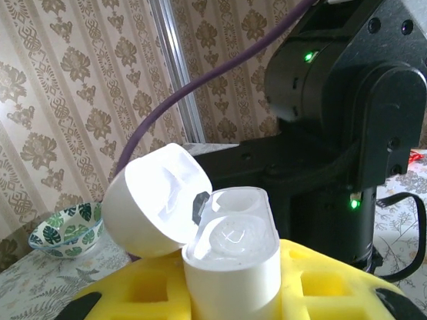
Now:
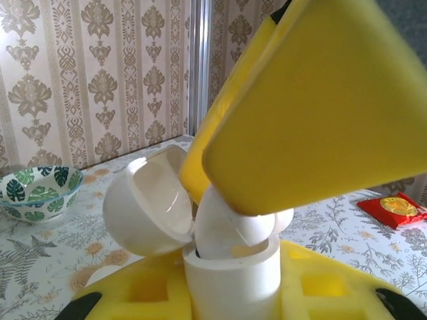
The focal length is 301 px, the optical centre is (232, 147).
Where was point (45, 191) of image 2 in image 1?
[76, 228]
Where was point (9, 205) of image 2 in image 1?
[50, 247]
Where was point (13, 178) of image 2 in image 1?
[46, 225]
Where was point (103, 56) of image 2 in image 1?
[91, 96]
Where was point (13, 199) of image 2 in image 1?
[51, 242]
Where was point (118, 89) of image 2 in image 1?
[113, 121]
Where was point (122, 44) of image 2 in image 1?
[104, 80]
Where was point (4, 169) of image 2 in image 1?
[36, 220]
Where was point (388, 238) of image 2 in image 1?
[385, 186]
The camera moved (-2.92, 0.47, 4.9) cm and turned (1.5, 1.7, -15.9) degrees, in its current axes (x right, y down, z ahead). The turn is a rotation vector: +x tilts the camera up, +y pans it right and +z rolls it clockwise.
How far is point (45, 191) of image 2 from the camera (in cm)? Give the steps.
In image 1: (76, 228)
Lens distortion: small
Corrected for the turn = (76, 228) rotated by (-1.5, -1.7, 15.9) degrees = (46, 190)
Disparity in x = 46 - 45 = 1 px, too small to triangulate
Depth ≈ 48.9 cm
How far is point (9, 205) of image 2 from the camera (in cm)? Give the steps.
In image 1: (50, 247)
Lens distortion: small
Corrected for the turn = (50, 247) rotated by (-1.5, -1.7, 15.9) degrees = (14, 201)
Disparity in x = 14 - 9 = 5 px, too small to triangulate
Depth ≈ 39.5 cm
